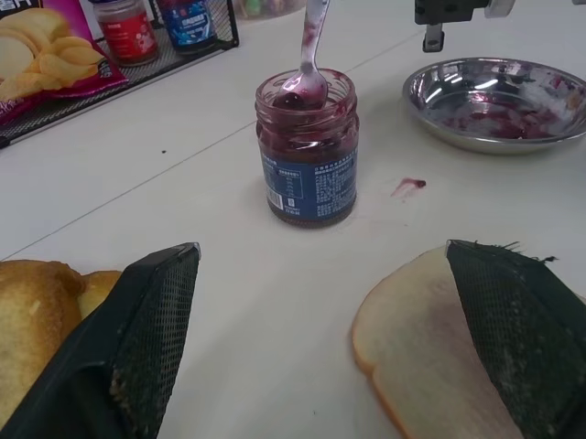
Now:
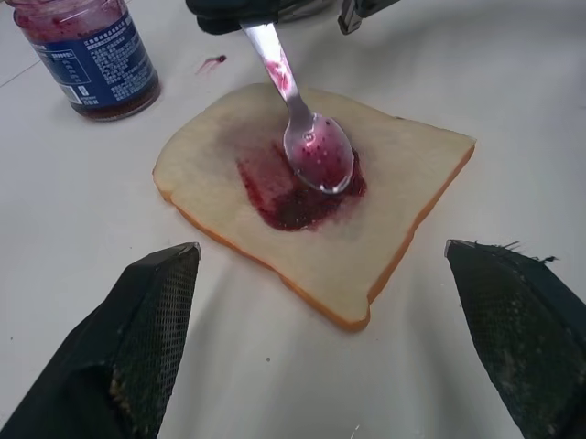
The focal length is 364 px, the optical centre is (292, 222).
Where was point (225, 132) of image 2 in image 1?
[438, 304]
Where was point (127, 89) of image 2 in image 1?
[331, 208]
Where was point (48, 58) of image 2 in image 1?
[272, 170]
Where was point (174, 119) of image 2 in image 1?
[367, 249]
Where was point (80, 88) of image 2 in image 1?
[289, 199]
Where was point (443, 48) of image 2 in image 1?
out of view
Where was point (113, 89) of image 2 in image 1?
[319, 207]
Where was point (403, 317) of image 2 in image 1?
out of view
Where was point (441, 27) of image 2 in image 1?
out of view
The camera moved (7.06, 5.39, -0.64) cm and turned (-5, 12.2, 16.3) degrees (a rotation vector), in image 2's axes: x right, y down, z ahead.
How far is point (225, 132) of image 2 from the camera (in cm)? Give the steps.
Same point in image 1: (438, 304)
Lens distortion: small
Without the rotation = (438, 304) rotated by (5, -12.2, -16.3) degrees = (365, 237)
Shift in x = 365 - 225 = 140 px
Pixels from centre = 365 - 292 = 73 px
Depth = (focal length * move right - pixels from centre * move ahead) / shift = (364 * 7.06 - 73 * (-0.64)) / 140 = (2569.84 - (-46.72)) / 140 = 2616.56 / 140 = 18.7 cm
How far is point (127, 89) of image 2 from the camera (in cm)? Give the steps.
Same point in image 1: (331, 208)
Lens distortion: small
Without the rotation = (331, 208) rotated by (5, -12.2, -16.3) degrees = (244, 177)
Shift in x = 244 - 127 = 117 px
Pixels from centre = 244 - 292 = -48 px
Depth = (focal length * move right - pixels from centre * move ahead) / shift = (364 * 7.06 - (-48) * (-0.64)) / 117 = (2569.84 - 30.72) / 117 = 2539.12 / 117 = 21.7 cm
